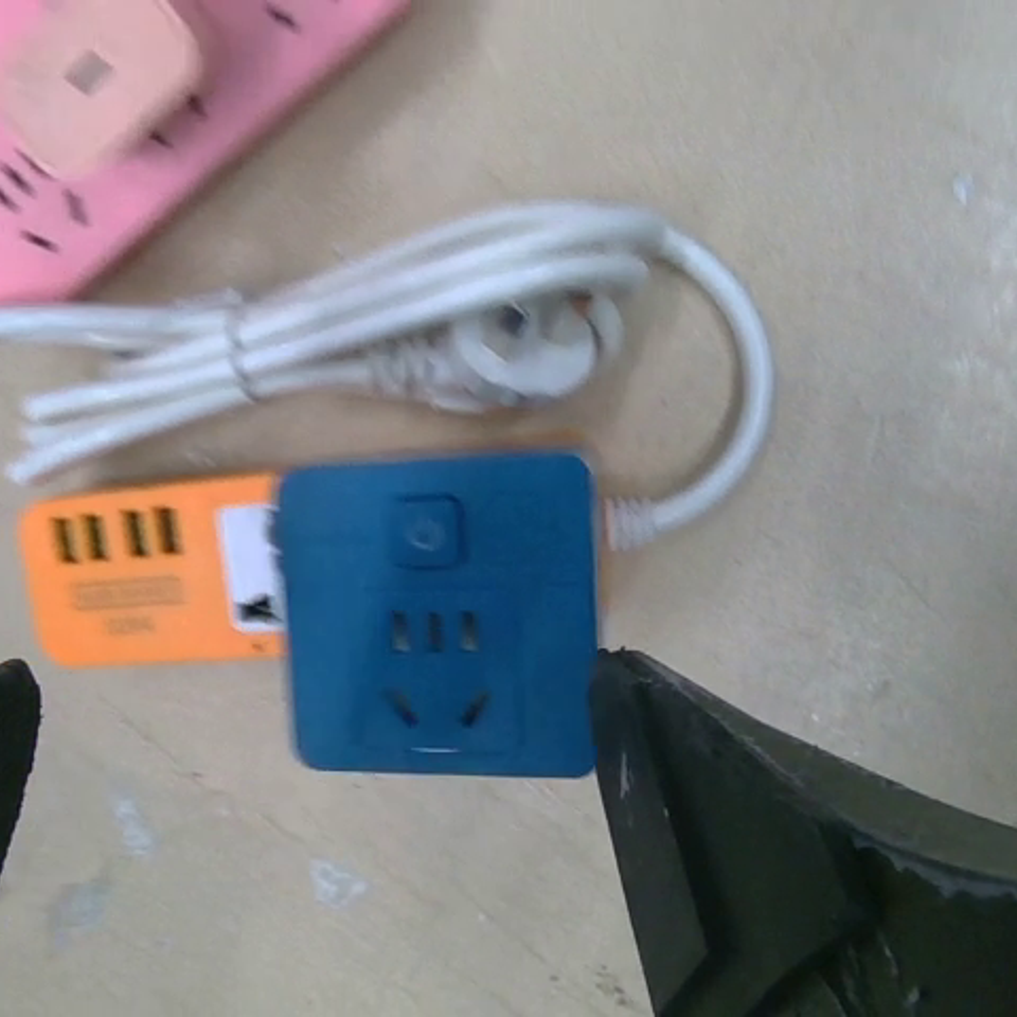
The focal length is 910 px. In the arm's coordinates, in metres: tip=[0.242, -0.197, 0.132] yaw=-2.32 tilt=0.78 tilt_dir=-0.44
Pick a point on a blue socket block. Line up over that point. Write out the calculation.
Blue socket block: at (437, 615)
Spot straight below the gripper: (365, 634)
Offset right in the image ≈ 0.013 m
Offset up in the image ≈ 0.004 m
Image right, in the arm's axes = (cos(yaw), sin(yaw)) = (cos(-2.32), sin(-2.32)) = (-0.681, -0.732)
Image up, in the arm's axes = (-sin(yaw), cos(yaw)) = (0.732, -0.681)
Move = offset right × image right + offset up × image up = 0.013 × (-0.681, -0.732) + 0.004 × (0.732, -0.681) = (-0.006, -0.012) m
Target = tip + move = (0.242, -0.197) + (-0.006, -0.012) = (0.236, -0.209) m
Length of the move = √((-0.006)² + (-0.012)²) = 0.013 m
Lined up already (within 0.02 m)? 0.013 < 0.02, so yes
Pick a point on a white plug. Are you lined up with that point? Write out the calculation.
White plug: at (515, 352)
Spot straight below the gripper: (365, 634)
Offset right in the image ≈ 0.019 m
Offset up in the image ≈ 0.055 m
Image right, in the arm's axes = (cos(yaw), sin(yaw)) = (cos(-2.32), sin(-2.32)) = (-0.681, -0.732)
Image up, in the arm's axes = (-sin(yaw), cos(yaw)) = (0.732, -0.681)
Move = offset right × image right + offset up × image up = 0.019 × (-0.681, -0.732) + 0.055 × (0.732, -0.681) = (0.027, -0.051) m
Target = tip + move = (0.242, -0.197) + (0.027, -0.051) = (0.269, -0.248) m
Length of the move = √(0.027² + (-0.051)²) = 0.058 m
Lined up (within 0.02 m)? 0.058 ≥ 0.02, so no
